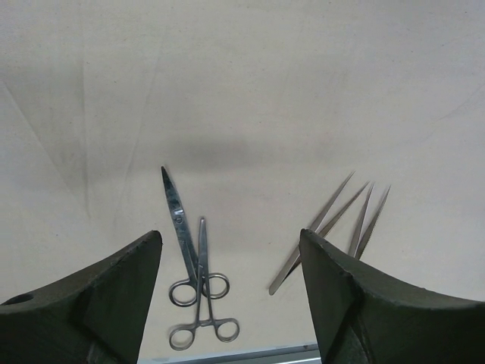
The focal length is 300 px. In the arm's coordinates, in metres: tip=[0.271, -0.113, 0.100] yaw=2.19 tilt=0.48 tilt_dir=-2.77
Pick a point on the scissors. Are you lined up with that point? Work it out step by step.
Scissors: pixel (202, 267)
Where the gripper would land: (220, 175)
Error right in the picture ~ -0.018 m
Error up in the picture ~ -0.083 m
Picture right, in the arm's axes = (cos(yaw), sin(yaw)) = (cos(2.19), sin(2.19)) = (-0.580, 0.814)
Picture up, in the arm's axes = (-sin(yaw), cos(yaw)) = (-0.814, -0.580)
Move = error right * picture right + error up * picture up = -0.018 * (-0.580, 0.814) + (-0.083) * (-0.814, -0.580) = (0.078, 0.033) m
New position = tip + move = (0.271, -0.113) + (0.078, 0.033) = (0.349, -0.080) m
Distance to move = sqrt(0.078**2 + 0.033**2) = 0.085 m
Lined up (within 0.02 m)? 0.085 >= 0.02, so no
